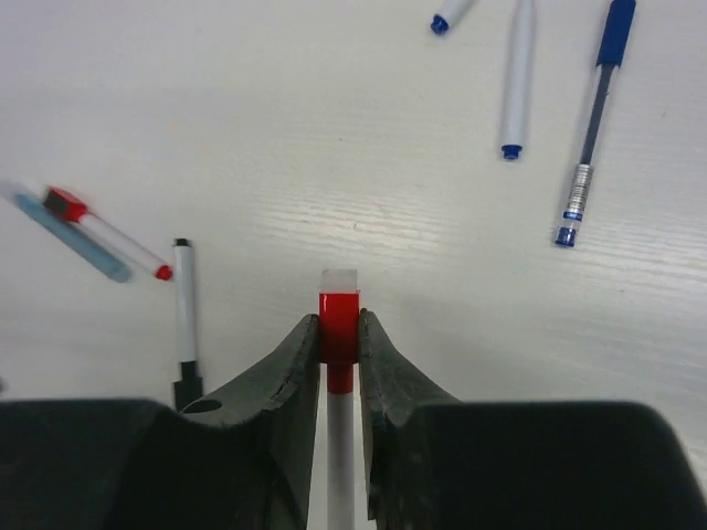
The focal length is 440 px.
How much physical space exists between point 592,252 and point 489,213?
0.161ft

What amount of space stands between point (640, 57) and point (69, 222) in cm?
33.2

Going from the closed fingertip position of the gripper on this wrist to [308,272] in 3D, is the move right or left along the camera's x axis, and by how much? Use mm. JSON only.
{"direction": "left", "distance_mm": 20}

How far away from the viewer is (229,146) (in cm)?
25.3

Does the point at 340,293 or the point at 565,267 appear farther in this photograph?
the point at 565,267

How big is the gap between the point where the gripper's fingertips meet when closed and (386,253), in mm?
83

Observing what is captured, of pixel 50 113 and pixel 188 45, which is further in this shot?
pixel 50 113

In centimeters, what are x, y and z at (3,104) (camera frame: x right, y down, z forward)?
(-24.9, -11.6, 30.6)

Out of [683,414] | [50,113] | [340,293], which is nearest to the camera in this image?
[340,293]

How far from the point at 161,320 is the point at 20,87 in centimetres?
20.1

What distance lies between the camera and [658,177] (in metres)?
0.191

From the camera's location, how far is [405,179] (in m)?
0.223

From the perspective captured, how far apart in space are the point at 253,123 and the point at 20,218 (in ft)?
0.607

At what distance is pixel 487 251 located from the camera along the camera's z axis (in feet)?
0.690

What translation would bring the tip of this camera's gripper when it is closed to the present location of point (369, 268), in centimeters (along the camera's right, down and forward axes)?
(1.2, -1.9, 7.7)

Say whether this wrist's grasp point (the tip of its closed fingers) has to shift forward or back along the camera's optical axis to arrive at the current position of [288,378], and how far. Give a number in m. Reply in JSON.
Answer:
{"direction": "back", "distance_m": 0.059}

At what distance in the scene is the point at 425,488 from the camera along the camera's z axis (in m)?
0.031

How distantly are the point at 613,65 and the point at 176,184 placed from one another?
0.238 m

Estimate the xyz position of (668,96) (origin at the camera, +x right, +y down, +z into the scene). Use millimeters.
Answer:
(139, -76, 191)

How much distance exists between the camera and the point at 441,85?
0.721 ft

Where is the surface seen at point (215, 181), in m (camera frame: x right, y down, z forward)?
(-0.081, -0.050, 0.254)

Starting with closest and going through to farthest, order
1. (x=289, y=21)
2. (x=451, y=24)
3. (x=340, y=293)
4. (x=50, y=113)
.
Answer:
(x=340, y=293), (x=451, y=24), (x=289, y=21), (x=50, y=113)

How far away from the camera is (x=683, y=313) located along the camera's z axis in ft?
0.612

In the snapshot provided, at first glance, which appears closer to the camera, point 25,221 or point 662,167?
point 662,167

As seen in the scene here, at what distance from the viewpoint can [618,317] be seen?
0.194 m

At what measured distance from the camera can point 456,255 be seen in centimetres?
21.4

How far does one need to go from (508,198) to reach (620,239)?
2.05 inches
